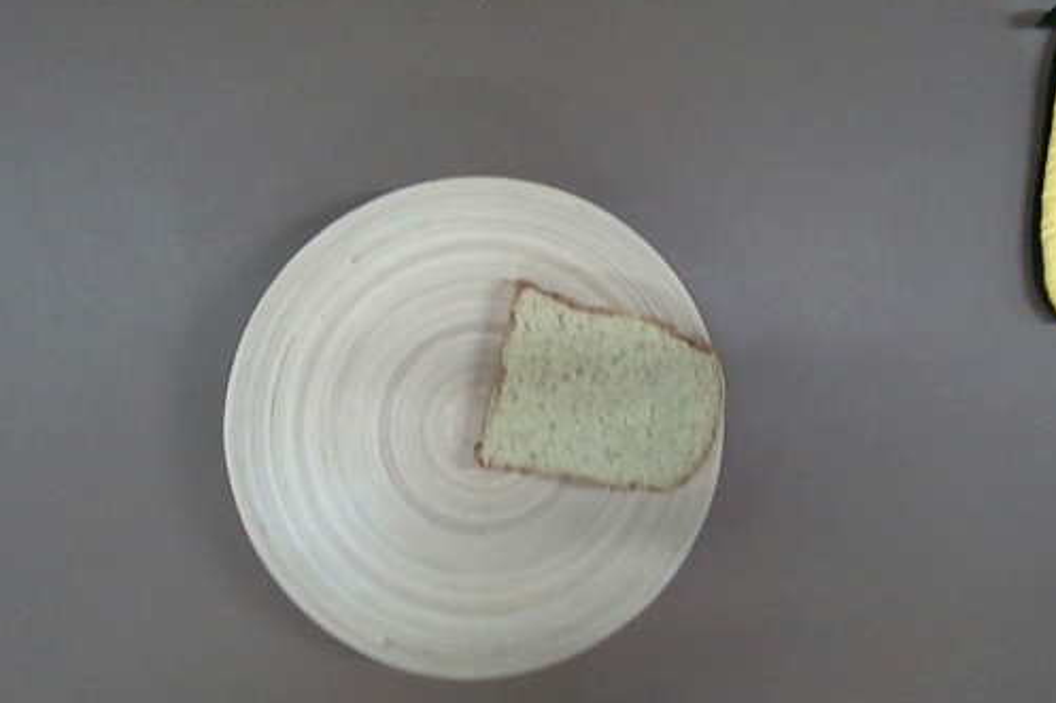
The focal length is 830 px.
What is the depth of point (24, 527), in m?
0.463
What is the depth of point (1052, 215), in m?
0.617
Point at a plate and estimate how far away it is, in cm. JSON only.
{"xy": [440, 566], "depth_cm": 53.1}
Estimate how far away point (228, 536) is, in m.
0.500
